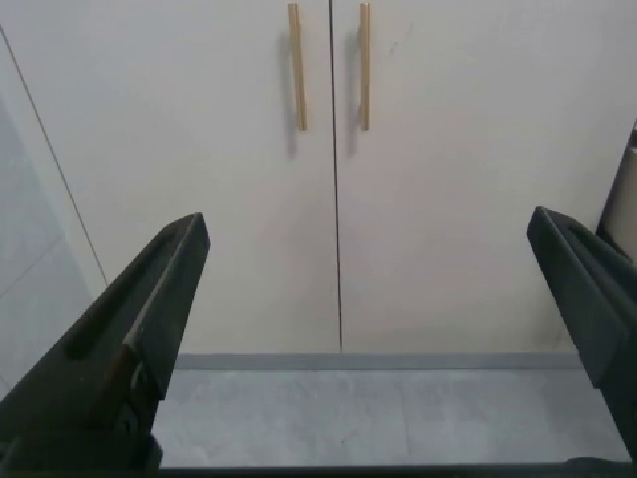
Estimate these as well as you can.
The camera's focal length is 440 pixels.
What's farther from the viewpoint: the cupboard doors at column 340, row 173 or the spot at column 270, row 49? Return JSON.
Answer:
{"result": "cupboard doors at column 340, row 173"}
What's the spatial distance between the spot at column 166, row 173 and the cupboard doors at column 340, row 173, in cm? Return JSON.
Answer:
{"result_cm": 25.5}
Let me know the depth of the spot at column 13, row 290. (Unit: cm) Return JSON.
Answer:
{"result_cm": 61.6}
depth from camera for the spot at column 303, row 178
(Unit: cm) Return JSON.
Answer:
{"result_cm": 63.5}
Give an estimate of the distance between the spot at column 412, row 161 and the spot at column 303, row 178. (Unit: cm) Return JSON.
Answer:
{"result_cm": 15.9}
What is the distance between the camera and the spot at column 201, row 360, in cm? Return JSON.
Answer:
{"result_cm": 94.4}
